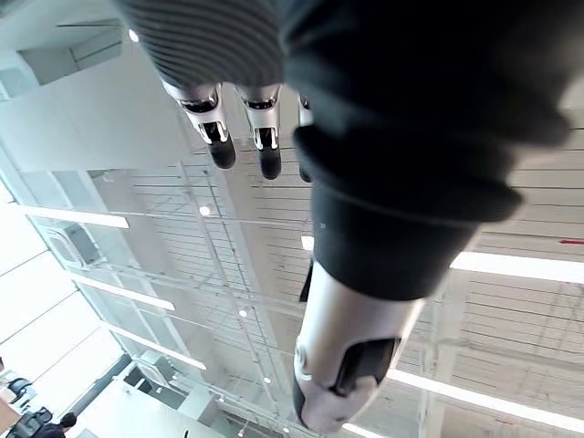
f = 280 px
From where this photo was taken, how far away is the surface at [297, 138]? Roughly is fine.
The camera is 0.06 metres from the surface at [297, 138].
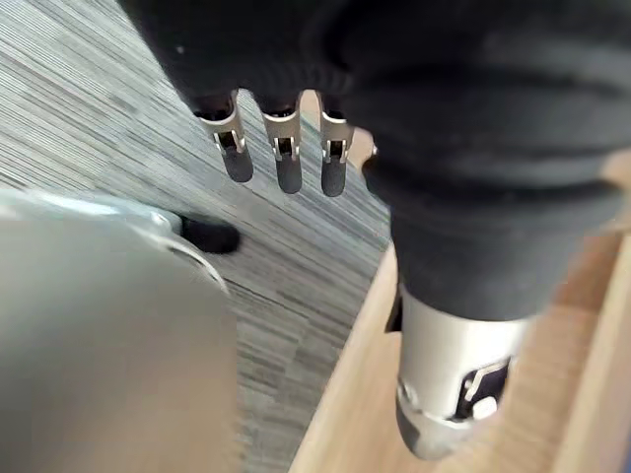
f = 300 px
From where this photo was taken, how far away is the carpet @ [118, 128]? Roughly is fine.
The camera is 0.52 metres from the carpet @ [118, 128].
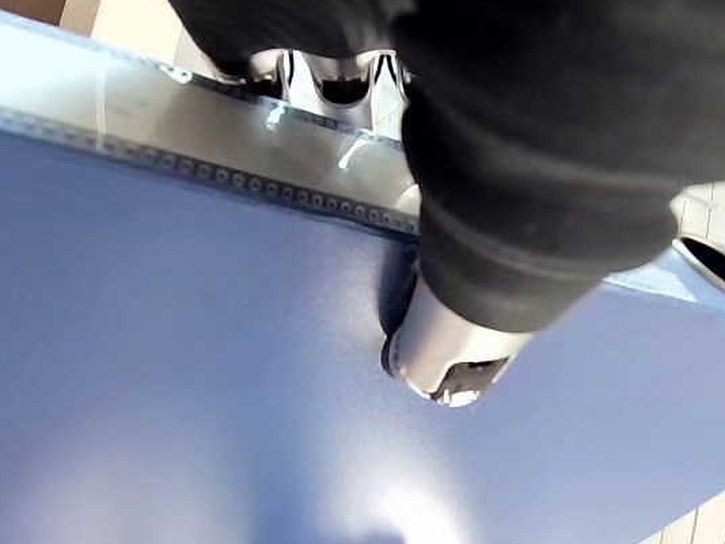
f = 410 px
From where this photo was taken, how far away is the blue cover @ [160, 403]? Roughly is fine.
The camera is 0.12 metres from the blue cover @ [160, 403].
